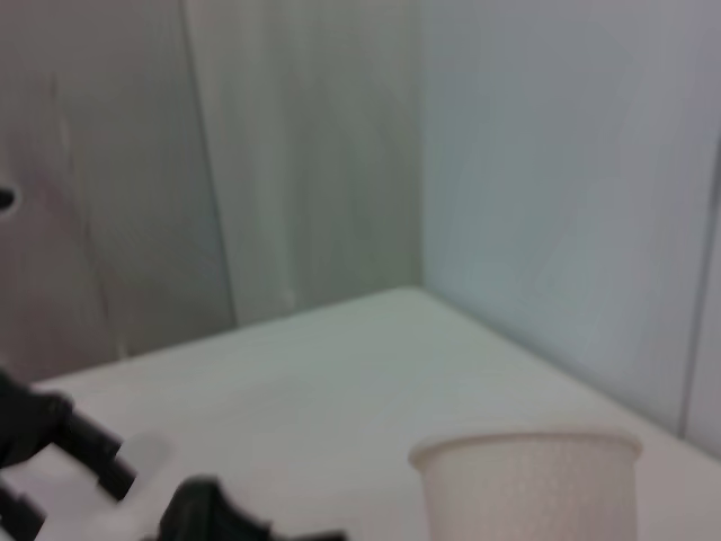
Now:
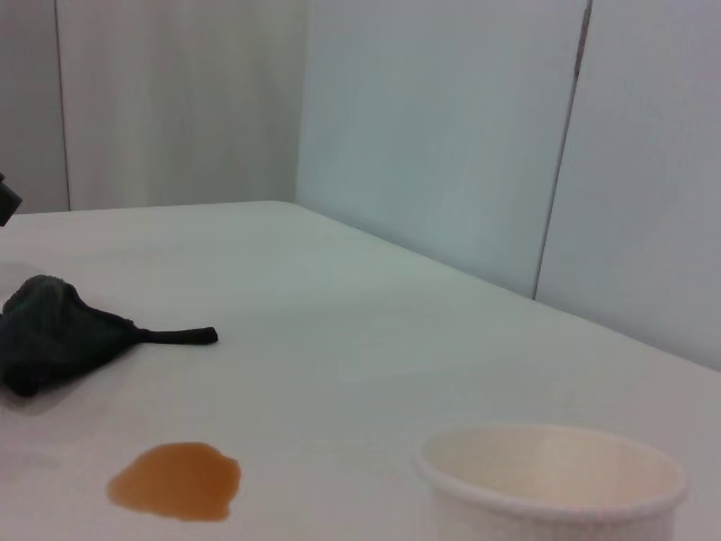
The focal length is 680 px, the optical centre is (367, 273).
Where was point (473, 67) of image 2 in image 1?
[593, 183]
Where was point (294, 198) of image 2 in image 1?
[421, 282]
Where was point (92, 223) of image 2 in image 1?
[235, 356]
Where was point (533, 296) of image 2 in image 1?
[681, 433]
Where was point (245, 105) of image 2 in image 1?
[368, 170]
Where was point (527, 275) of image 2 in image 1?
[673, 407]
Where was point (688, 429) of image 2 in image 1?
out of view
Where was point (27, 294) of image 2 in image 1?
[177, 518]
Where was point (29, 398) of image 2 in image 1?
out of view
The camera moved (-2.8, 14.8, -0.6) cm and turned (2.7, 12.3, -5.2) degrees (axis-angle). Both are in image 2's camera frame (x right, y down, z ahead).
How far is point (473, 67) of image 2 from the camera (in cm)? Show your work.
Same point in image 1: (593, 183)
Lens distortion: small
Without the rotation = (593, 183) rotated by (-2.7, -12.3, 5.2) degrees = (444, 232)
Disparity in y = 232 - 67 = 165 px
Pixels from centre = 232 - 273 = -41 px
Depth = (focal length * move down - pixels from centre * move ahead) / disparity = (680 * 14.8 - (-41) * (-0.6)) / 165 = (10064 - 24.6) / 165 = 10039.4 / 165 = 60.8 cm
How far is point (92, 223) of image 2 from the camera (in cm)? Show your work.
Same point in image 1: (235, 356)
Lens distortion: small
Without the rotation = (235, 356) rotated by (-2.7, -12.3, 5.2) degrees = (64, 376)
Disparity in y = 376 - 223 = 153 px
Pixels from centre = 376 - 273 = 103 px
Depth = (focal length * move down - pixels from centre * move ahead) / disparity = (680 * 14.8 - 103 * (-0.6)) / 153 = (10064 - (-61.8)) / 153 = 10125.8 / 153 = 66.2 cm
